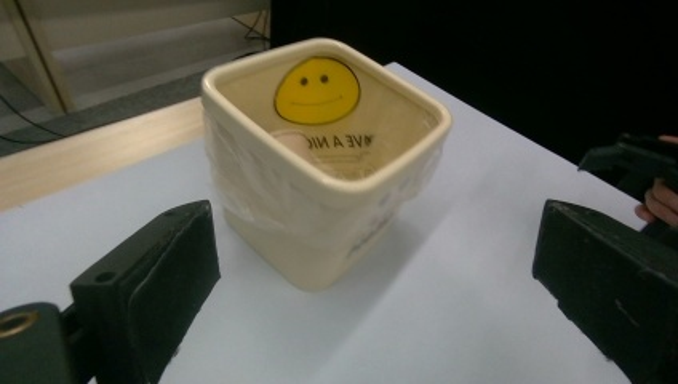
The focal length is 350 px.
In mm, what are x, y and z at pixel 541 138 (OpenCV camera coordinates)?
(606, -162, 1035)

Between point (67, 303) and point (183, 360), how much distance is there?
0.102m

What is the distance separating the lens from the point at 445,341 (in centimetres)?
30.8

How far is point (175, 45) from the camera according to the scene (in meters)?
1.739

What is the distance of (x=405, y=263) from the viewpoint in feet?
1.170

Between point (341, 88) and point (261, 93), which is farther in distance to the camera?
point (341, 88)

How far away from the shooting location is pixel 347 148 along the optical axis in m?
0.374

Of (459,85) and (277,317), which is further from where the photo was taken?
(459,85)

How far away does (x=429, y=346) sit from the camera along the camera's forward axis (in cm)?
30.2

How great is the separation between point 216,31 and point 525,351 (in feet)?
6.878

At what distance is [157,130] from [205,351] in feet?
0.995

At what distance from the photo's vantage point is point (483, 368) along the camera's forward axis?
0.298 metres

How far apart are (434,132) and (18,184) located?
41.3 centimetres

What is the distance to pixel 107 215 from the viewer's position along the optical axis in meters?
0.323

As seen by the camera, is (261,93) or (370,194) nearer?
(370,194)

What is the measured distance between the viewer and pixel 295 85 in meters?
0.343

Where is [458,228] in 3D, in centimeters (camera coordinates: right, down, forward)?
(13.9, 4.2, 40.6)
